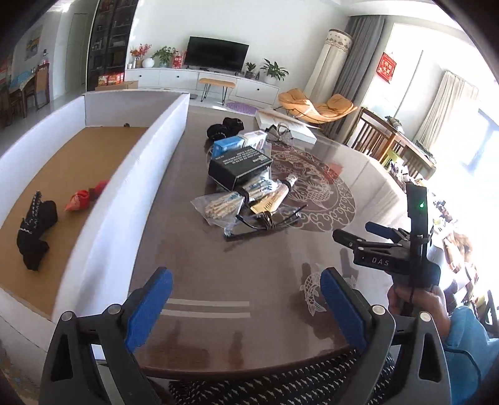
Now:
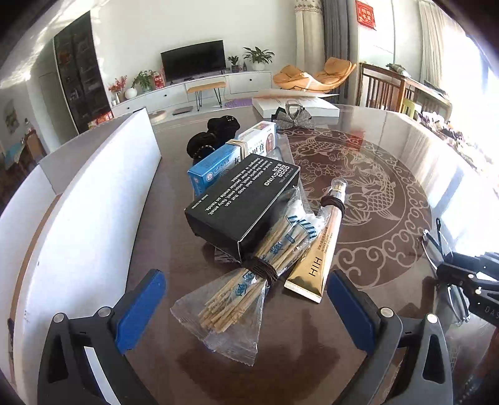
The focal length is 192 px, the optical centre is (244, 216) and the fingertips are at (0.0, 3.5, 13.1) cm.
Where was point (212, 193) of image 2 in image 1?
[226, 156]
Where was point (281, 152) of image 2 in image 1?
[264, 151]
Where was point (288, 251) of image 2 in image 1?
[257, 190]
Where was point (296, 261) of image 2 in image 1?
[259, 199]
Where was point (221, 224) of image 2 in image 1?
[229, 168]
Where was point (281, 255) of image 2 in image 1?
[253, 190]
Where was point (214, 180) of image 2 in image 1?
[227, 151]
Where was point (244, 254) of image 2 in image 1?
[235, 186]
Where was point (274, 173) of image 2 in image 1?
[258, 157]
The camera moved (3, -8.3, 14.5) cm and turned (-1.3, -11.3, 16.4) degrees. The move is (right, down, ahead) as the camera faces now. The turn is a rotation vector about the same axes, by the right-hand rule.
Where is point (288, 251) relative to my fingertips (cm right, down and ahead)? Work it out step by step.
Match in image 1: (257, 190)
Lens distortion: small
With the camera's turn undone = (257, 190) rotated by (1.3, 11.3, -16.4) degrees = (287, 177)
Disparity in y = 177 - 251 = -74 px
Pixels from centre = 177 - 216 = -39 px
Depth = (focal length * move down - pixels from centre * move ahead) / disparity = (192 * (-8.3) - (-39) * 14.5) / (-74) = (-1593.6 - (-565.5)) / (-74) = -1028.1 / (-74) = 13.9 cm
Right of the camera = (x - centre x) * depth / focal length = (288 - 244) * 13.9 / 192 = 3.2 cm
Down from the camera = (y - centre y) * depth / focal length = (251 - 216) * 13.9 / 192 = 2.5 cm
From the fingertips = (right, down, depth) - fingertips = (3.2, 2.5, 13.9) - (0.0, 3.5, 13.1) = (3.2, -1.0, 0.8) cm
Would closing now pinch that exact spot? maybe
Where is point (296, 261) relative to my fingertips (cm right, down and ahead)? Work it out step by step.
Match in image 1: (259, 199)
Lens distortion: small
With the camera's turn undone = (259, 199) rotated by (1.3, 11.3, -16.4) degrees = (291, 185)
Disparity in y = 185 - 261 = -76 px
Pixels from centre = 185 - 216 = -31 px
Depth = (focal length * move down - pixels from centre * move ahead) / disparity = (192 * (-8.3) - (-31) * 14.5) / (-76) = (-1593.6 - (-449.5)) / (-76) = -1144.1 / (-76) = 15.1 cm
Right of the camera ~ 4.2 cm
Down from the camera ~ 3.7 cm
From the fingertips = (right, down, depth) - fingertips = (4.2, 3.7, 15.1) - (0.0, 3.5, 13.1) = (4.2, 0.2, 2.0) cm
Would closing now pinch that exact spot? no
